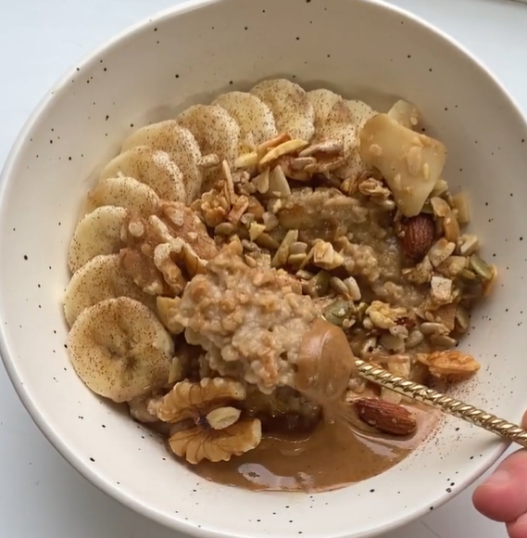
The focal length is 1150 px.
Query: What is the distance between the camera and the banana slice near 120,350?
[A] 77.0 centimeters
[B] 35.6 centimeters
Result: B
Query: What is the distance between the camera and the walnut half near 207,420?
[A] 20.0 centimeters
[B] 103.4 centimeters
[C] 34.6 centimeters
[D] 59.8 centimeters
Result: C
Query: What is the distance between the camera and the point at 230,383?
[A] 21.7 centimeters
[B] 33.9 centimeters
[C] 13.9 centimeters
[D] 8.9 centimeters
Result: B
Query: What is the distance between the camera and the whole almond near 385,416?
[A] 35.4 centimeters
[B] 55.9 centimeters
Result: A
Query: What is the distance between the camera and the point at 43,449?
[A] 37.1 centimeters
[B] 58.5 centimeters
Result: A
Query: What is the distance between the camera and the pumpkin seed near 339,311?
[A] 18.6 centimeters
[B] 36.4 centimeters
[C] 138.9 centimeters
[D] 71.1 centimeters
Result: B
